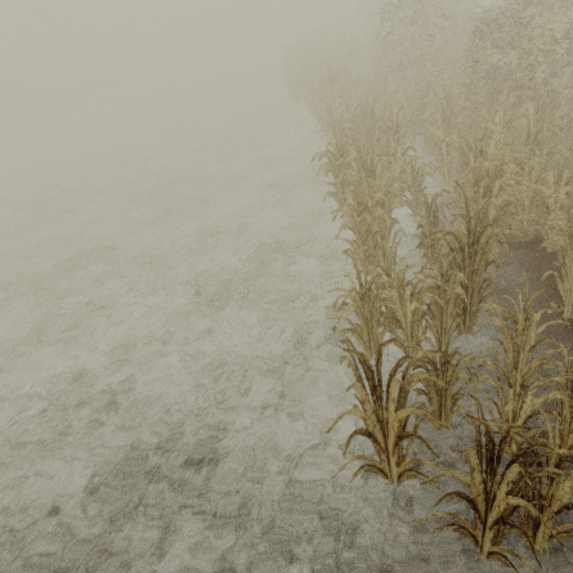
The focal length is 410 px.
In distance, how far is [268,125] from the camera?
18691 mm

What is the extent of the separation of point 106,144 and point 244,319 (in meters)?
20.2

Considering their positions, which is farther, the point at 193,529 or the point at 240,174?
the point at 240,174

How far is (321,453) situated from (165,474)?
1814 millimetres

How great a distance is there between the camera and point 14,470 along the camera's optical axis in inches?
198

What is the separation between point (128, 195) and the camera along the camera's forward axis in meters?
13.9

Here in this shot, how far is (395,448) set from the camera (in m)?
3.55

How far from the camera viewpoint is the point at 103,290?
8.60 metres

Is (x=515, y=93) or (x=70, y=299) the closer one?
(x=70, y=299)

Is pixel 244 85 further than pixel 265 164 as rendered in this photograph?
Yes

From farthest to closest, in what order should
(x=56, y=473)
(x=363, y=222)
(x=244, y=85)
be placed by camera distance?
(x=244, y=85), (x=363, y=222), (x=56, y=473)

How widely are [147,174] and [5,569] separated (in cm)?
1392

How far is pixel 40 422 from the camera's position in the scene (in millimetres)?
5663

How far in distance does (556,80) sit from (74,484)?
15.9m

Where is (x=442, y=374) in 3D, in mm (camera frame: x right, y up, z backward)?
(1490, -848, -3994)

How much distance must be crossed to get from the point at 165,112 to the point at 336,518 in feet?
97.7

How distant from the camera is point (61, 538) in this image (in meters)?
4.19

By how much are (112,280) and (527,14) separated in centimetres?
1107

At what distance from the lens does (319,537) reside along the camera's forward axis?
3788mm

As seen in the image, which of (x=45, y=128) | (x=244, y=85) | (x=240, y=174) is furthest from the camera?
(x=45, y=128)

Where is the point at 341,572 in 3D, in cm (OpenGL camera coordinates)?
(48, -250, -352)

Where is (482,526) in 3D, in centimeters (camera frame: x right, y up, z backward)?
(151, -186, -319)

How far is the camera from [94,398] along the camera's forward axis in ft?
19.3
